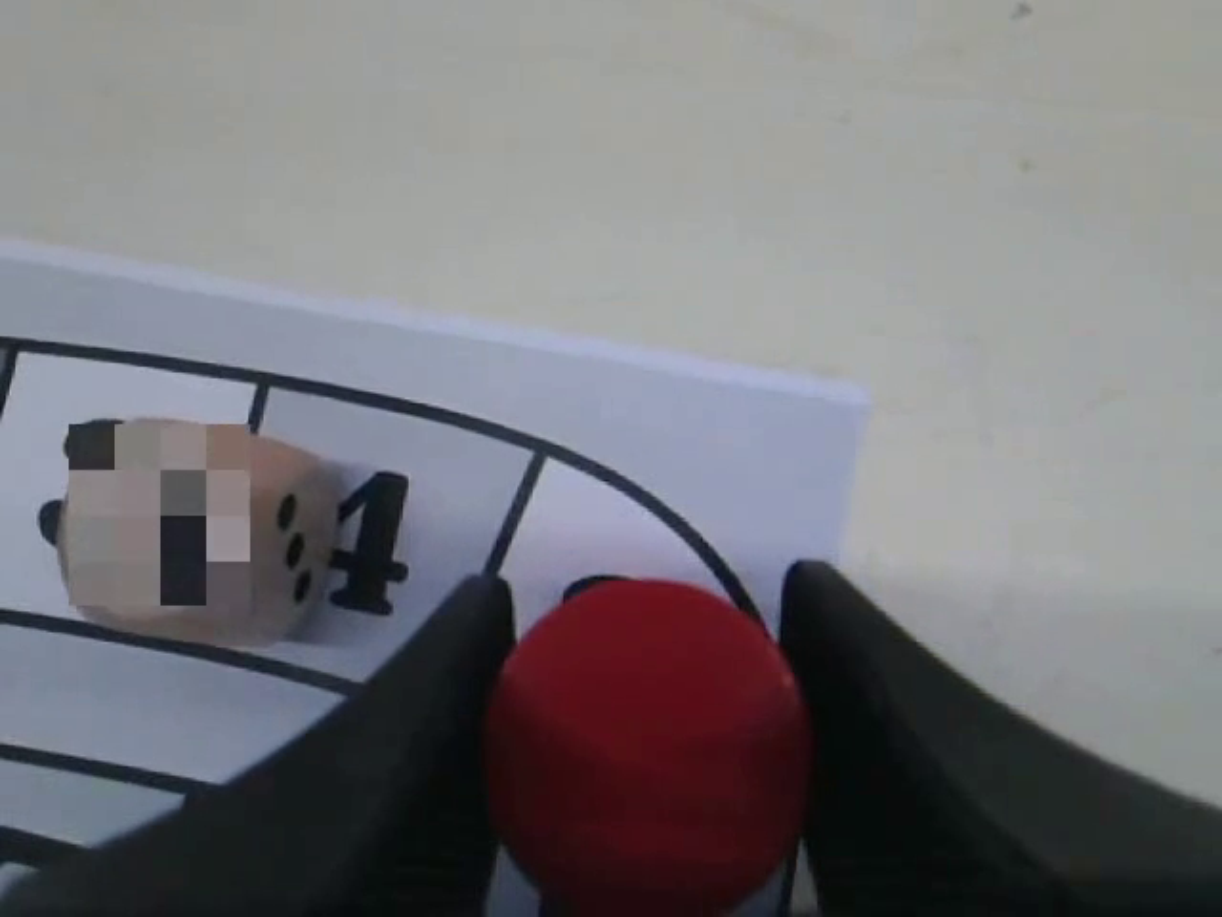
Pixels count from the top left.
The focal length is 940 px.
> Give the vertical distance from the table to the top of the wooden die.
30 mm
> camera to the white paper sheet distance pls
157 mm
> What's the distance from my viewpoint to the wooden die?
129 mm
